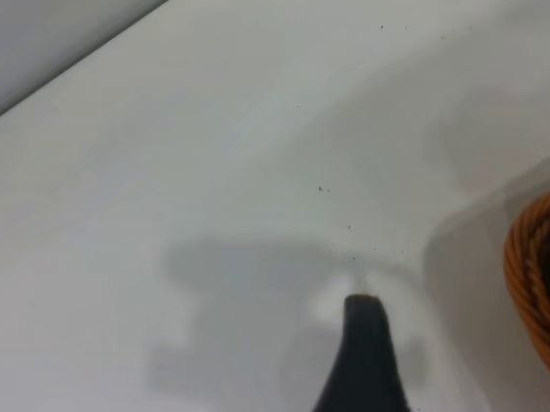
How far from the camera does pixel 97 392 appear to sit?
0.36m

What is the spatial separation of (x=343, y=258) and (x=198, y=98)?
0.14 meters

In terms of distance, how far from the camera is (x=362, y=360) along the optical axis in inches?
3.88

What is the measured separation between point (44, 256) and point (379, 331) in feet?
1.01

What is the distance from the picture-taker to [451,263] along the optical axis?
369mm

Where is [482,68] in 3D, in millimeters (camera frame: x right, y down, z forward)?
(135, -90, 389)

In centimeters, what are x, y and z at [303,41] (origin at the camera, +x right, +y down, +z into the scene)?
(1.9, -10.8, 39.2)

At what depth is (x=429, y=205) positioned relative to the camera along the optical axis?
1.228ft

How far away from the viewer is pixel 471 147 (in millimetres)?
380

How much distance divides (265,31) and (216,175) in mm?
102

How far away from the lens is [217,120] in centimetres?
38.4

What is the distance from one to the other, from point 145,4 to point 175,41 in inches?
1.96

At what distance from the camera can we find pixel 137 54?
0.39m

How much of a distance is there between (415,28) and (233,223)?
17.6 cm

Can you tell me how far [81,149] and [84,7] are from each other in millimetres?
97

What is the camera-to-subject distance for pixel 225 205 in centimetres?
37.5

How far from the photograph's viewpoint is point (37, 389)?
14.15 inches

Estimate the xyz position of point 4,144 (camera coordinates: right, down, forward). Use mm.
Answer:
(-170, -39, 383)
